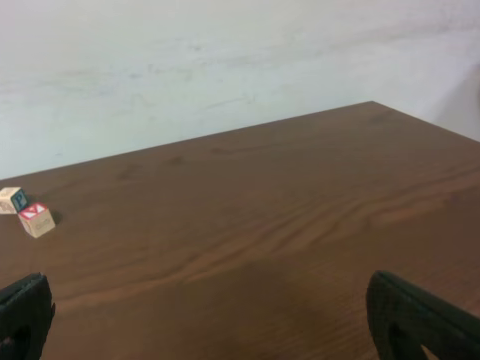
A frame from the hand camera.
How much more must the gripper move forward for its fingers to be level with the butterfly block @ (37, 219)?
28.5cm
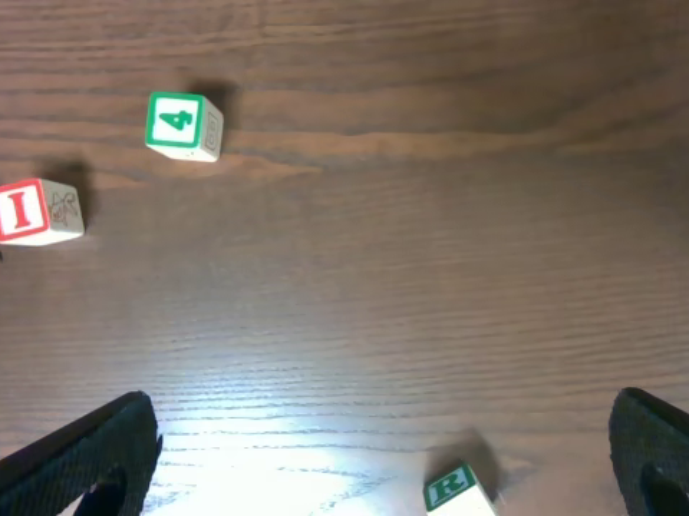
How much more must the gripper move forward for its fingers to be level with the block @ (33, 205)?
16.0cm
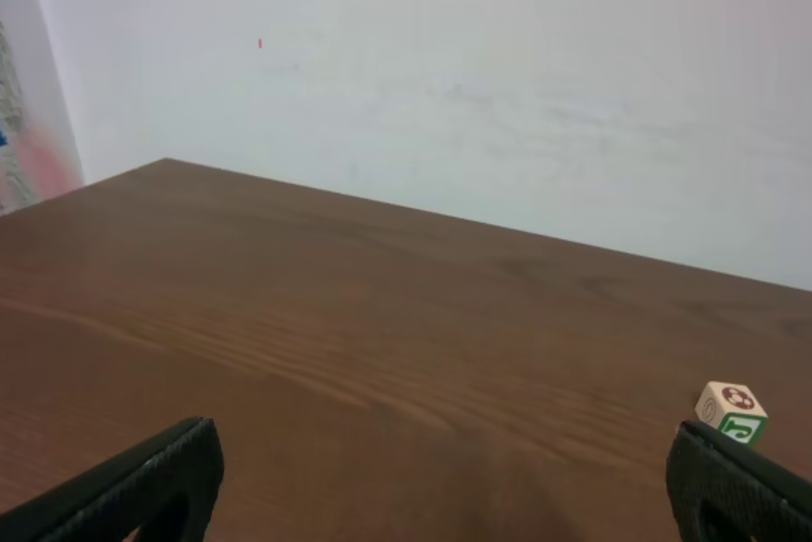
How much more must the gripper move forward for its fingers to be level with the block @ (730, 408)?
18.4cm
